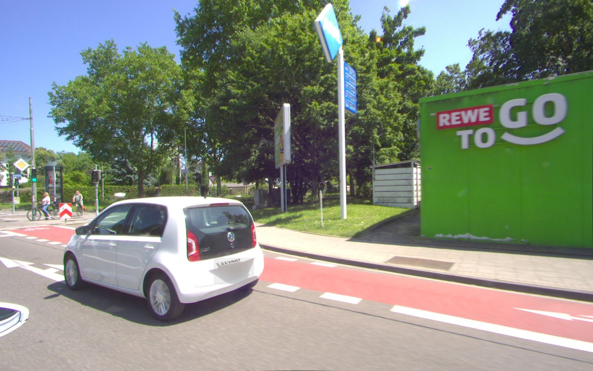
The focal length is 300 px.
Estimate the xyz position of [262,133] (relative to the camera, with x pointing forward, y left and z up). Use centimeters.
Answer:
(2435, 272, 442)

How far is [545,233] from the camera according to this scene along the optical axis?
7059mm

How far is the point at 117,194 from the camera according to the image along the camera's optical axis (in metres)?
51.6

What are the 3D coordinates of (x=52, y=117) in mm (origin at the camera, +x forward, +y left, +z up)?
(31900, 25657, 7486)

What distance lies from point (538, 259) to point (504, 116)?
3.30m

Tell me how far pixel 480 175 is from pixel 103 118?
40.1 metres

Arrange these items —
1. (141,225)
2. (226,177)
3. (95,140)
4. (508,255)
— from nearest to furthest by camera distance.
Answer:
(141,225) → (508,255) → (226,177) → (95,140)

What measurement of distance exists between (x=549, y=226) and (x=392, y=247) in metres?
3.54

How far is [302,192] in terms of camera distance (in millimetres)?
27431

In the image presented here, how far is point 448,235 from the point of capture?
8.16 meters

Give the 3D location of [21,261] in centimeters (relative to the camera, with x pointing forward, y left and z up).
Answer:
(714, 649, -159)

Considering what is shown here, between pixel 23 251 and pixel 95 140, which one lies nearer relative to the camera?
pixel 23 251

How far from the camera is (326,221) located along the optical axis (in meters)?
11.6

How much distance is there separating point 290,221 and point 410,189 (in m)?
6.96

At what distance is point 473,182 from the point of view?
785cm

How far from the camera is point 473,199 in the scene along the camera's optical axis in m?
7.86

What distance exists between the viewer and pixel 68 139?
121 ft

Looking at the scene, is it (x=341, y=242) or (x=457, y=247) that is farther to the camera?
(x=341, y=242)

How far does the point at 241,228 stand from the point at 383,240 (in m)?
5.61

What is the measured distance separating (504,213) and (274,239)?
245 inches

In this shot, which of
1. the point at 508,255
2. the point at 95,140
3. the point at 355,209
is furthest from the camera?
the point at 95,140

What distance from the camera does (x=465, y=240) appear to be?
792 cm

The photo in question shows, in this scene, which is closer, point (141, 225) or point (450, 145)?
point (141, 225)
